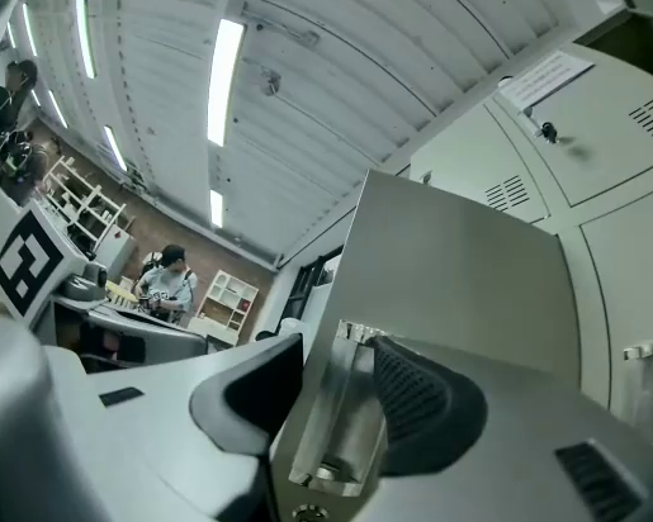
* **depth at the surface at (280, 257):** 5.14 m
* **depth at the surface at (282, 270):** 4.80 m
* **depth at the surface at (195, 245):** 4.59 m
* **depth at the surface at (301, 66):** 1.16 m
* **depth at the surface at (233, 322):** 4.44 m
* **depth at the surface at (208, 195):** 3.54 m
